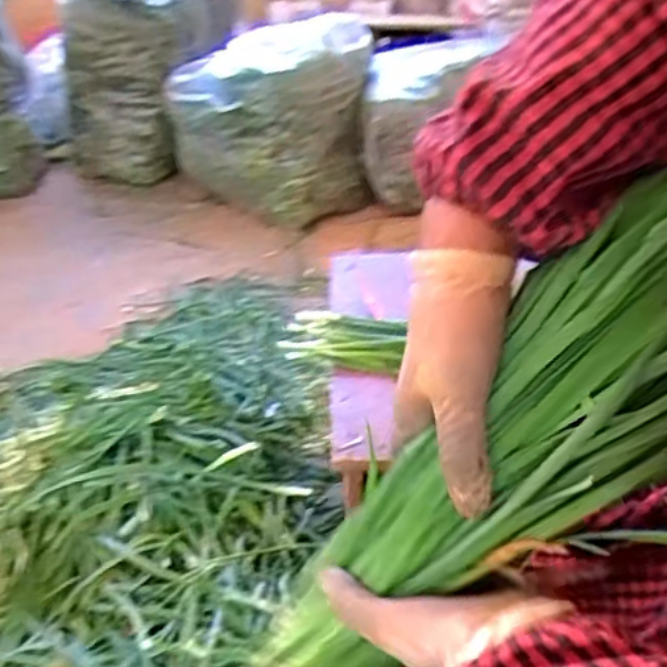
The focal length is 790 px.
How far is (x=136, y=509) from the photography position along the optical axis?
873mm

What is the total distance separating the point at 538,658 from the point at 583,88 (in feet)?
0.809

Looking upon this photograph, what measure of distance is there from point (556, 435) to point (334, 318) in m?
0.484

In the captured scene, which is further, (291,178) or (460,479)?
(291,178)

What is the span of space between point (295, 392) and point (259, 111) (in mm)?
749

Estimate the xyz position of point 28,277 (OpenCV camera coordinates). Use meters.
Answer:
(-0.621, -0.109, 1.627)

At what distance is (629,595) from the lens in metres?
0.467

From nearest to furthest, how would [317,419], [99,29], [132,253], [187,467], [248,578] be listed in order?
[248,578] → [187,467] → [317,419] → [132,253] → [99,29]

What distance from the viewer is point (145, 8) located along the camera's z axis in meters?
1.894

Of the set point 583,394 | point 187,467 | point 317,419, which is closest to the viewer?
point 583,394

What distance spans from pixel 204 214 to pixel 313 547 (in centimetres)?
123.3

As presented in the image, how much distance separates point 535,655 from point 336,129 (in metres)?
1.630

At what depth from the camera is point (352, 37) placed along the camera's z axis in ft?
6.146

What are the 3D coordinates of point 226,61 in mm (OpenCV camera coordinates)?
(-226, -564, 1732)

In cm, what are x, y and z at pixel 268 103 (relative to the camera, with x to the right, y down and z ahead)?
(-13.8, -48.1, 173.8)

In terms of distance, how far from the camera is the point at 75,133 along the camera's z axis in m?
2.256

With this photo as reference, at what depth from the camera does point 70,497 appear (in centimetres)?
89.2

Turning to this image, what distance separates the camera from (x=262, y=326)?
4.779ft

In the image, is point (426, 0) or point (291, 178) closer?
point (291, 178)

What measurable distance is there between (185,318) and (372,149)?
0.584 metres

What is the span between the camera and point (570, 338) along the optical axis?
358mm

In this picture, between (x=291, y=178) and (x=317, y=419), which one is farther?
(x=291, y=178)

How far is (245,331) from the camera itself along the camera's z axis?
1.409 m
